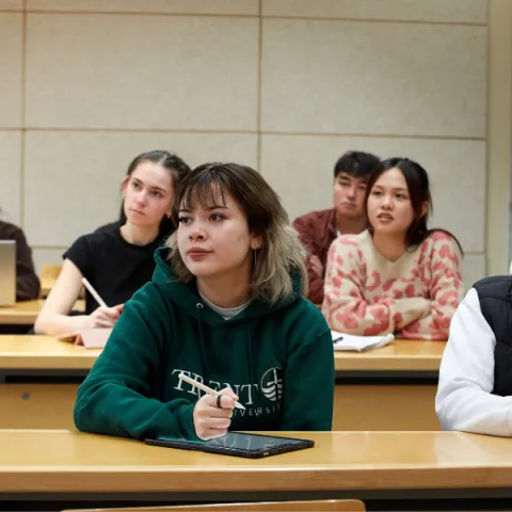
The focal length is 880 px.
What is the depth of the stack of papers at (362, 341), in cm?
286.7
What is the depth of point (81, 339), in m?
2.79
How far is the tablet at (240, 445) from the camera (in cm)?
156.3
